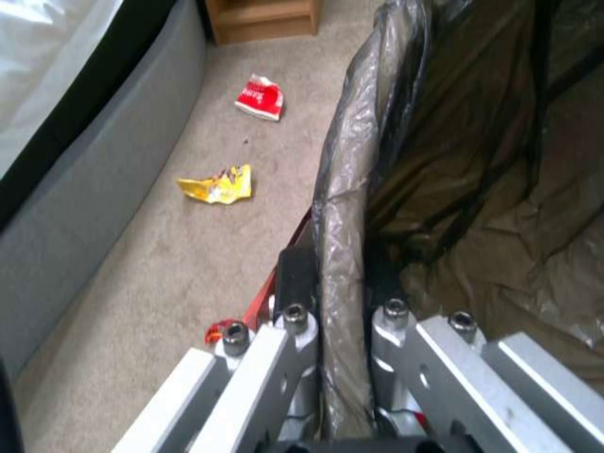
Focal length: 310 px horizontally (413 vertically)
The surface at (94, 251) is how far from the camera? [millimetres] ~757mm
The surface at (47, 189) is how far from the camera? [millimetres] ~627mm
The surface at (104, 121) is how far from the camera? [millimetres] ~735mm
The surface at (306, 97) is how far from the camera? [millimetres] ~1048mm
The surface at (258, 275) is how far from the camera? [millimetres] ~739mm
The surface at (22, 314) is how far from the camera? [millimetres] ~626mm
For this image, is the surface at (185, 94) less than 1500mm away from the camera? yes
